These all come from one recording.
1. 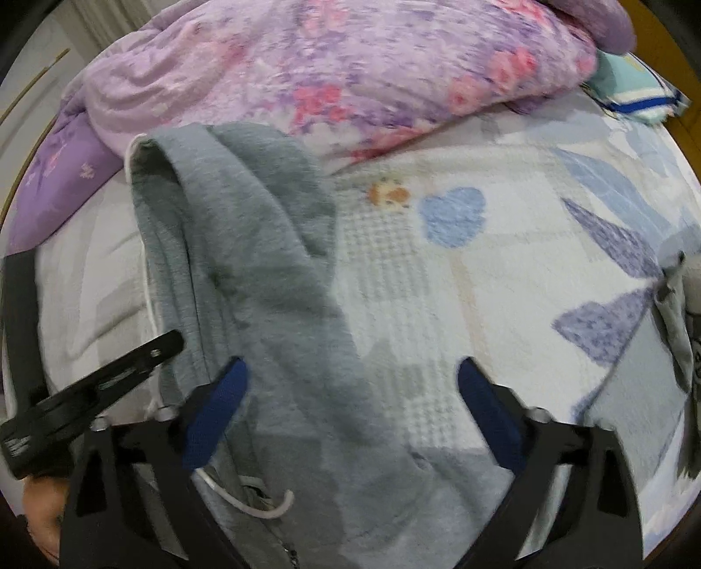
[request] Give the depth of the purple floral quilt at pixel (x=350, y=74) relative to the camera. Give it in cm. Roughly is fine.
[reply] 20
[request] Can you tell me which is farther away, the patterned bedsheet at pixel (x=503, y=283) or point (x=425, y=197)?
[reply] point (x=425, y=197)
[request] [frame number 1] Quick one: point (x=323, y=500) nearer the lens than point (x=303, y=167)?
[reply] Yes.
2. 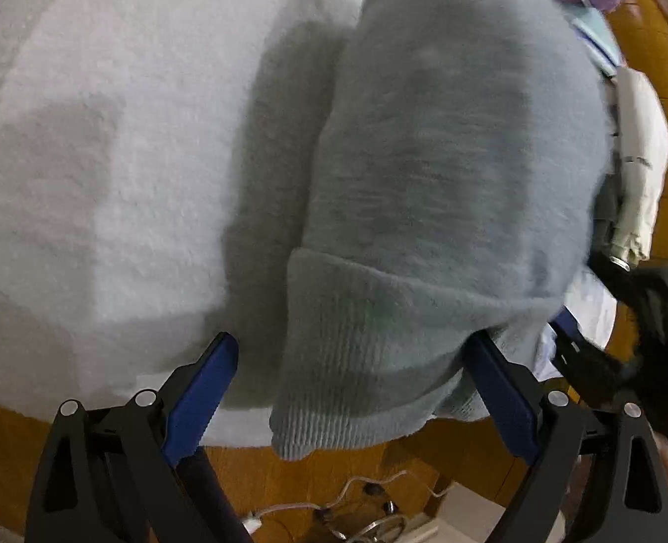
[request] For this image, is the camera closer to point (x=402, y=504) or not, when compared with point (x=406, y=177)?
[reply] No.
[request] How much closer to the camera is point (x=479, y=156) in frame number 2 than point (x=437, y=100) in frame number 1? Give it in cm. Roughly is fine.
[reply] 14
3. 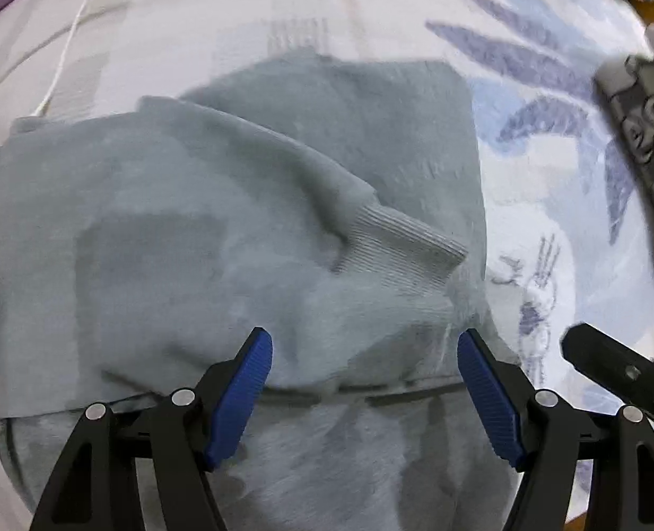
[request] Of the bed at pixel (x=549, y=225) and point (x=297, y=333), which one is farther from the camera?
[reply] bed at pixel (x=549, y=225)
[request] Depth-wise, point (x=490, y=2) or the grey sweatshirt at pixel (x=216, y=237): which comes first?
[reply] grey sweatshirt at pixel (x=216, y=237)
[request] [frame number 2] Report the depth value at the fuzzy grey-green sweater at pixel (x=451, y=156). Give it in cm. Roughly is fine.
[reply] 8
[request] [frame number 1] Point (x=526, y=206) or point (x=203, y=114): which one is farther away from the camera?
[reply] point (x=203, y=114)
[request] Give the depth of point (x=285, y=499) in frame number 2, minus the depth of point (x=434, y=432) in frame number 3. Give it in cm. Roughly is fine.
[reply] 61
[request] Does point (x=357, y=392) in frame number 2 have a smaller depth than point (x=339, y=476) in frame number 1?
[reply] Yes.
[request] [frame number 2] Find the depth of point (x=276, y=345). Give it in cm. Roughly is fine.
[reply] 13
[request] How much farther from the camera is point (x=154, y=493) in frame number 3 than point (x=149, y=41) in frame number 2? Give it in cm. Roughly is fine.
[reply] 7
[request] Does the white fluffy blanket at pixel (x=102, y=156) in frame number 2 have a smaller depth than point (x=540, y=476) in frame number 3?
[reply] No.
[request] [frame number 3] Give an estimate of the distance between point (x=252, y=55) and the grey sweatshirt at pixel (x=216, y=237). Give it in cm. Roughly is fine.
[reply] 17
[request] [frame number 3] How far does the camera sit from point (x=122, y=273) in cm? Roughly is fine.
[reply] 13
